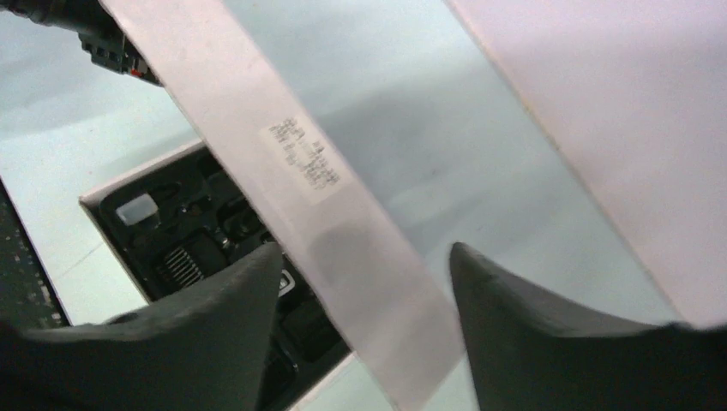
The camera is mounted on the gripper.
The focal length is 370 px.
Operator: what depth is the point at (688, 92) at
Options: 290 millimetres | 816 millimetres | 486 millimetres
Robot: 486 millimetres
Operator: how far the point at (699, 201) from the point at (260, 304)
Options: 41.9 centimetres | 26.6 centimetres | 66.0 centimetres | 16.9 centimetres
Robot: 66.0 centimetres
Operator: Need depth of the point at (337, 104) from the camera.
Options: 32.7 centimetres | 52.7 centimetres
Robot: 52.7 centimetres
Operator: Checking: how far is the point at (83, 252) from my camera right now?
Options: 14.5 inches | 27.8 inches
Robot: 14.5 inches
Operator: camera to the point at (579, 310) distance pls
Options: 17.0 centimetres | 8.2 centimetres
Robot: 8.2 centimetres
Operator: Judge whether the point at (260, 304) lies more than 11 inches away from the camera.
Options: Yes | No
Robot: No
